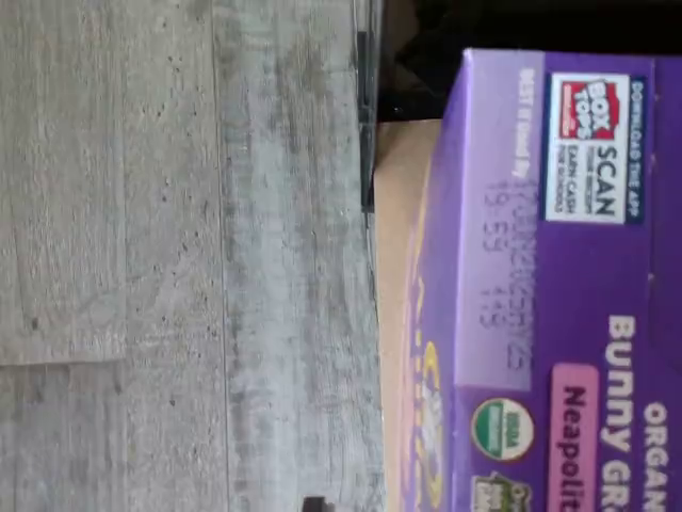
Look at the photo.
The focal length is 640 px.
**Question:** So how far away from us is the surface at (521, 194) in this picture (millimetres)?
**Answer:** approx. 106 millimetres

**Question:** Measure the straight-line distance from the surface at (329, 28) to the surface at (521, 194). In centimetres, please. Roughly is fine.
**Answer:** approx. 32 centimetres

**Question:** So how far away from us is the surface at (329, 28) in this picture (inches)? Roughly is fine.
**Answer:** approx. 16 inches

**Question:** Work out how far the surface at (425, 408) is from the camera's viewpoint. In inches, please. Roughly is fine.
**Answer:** approx. 6 inches

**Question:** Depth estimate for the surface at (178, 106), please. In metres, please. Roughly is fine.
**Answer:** approx. 0.39 metres

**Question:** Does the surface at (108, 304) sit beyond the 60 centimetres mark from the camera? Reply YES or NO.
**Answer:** NO

